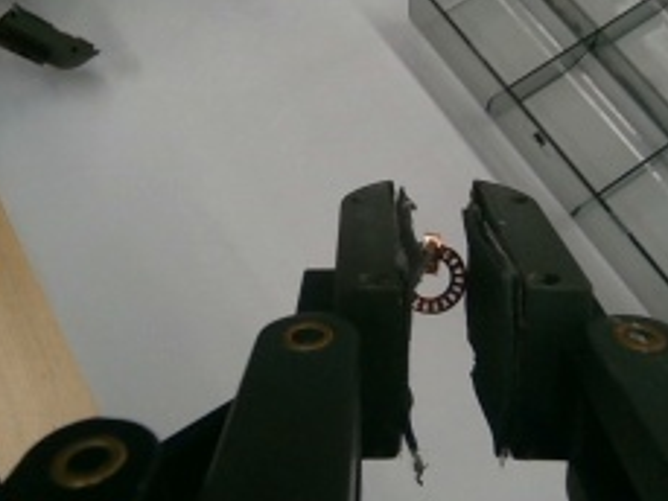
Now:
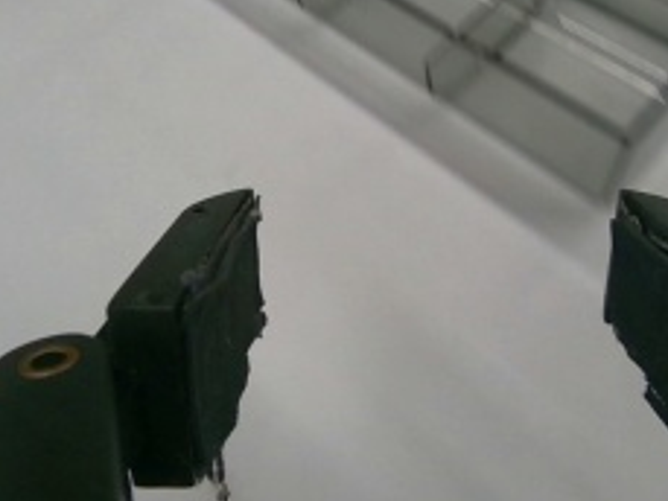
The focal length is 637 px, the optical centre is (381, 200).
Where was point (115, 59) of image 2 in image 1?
[327, 107]
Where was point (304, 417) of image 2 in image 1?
[443, 422]
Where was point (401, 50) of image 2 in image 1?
[556, 177]
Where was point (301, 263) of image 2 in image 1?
[454, 315]
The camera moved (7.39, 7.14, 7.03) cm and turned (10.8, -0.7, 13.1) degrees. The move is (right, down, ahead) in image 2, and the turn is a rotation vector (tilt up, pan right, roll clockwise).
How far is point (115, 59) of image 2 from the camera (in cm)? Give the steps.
In image 1: (327, 107)
Lens distortion: small
With the camera's turn undone = (327, 107) rotated by (-10.8, 0.7, -13.1) degrees = (329, 240)
Disparity in x = 329 − 115 = 214 px
Pixels from centre = 329 − 381 = -52 px
Depth = (focal length × move right − pixels from centre × move ahead) ÷ disparity = (637 × 7.39 − (-52) × 7.03) ÷ 214 = (4707.43 − (-365.56)) ÷ 214 = 5072.99 ÷ 214 = 23.7 cm
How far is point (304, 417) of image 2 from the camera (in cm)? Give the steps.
In image 1: (443, 422)
Lens distortion: small
With the camera's turn undone = (443, 422) rotated by (-10.8, 0.7, -13.1) degrees = (524, 544)
Disparity in x = 524 − 304 = 220 px
Pixels from centre = 524 − 381 = 143 px
Depth = (focal length × move right − pixels from centre × move ahead) ÷ disparity = (637 × 7.39 − 143 × 7.03) ÷ 220 = (4707.43 − 1005.29) ÷ 220 = 3702.14 ÷ 220 = 16.8 cm
